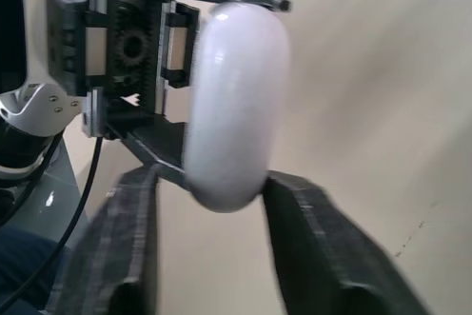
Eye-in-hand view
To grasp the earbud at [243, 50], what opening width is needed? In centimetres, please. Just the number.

2.0

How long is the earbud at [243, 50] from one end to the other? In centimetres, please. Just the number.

4.9

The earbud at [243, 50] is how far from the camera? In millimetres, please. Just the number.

78

